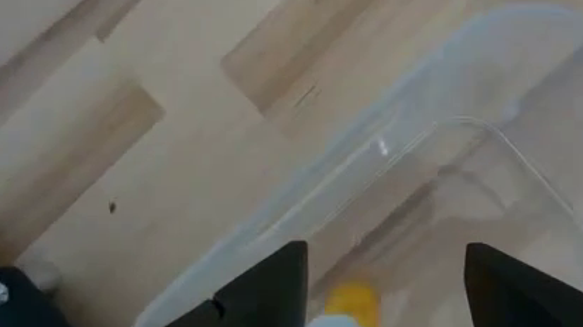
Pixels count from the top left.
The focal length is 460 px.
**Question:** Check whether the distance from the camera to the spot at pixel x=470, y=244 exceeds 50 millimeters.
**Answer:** Yes.

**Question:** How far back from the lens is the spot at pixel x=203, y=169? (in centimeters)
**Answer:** Roughly 19.4 centimeters.

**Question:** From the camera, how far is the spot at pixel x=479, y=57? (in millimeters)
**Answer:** Roughly 176 millimeters.

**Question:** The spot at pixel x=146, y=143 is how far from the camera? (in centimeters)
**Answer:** Roughly 19.9 centimeters.

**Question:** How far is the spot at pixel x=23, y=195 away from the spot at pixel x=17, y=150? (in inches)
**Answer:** Roughly 0.8 inches.

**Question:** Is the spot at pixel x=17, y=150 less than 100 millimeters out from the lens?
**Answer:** No.

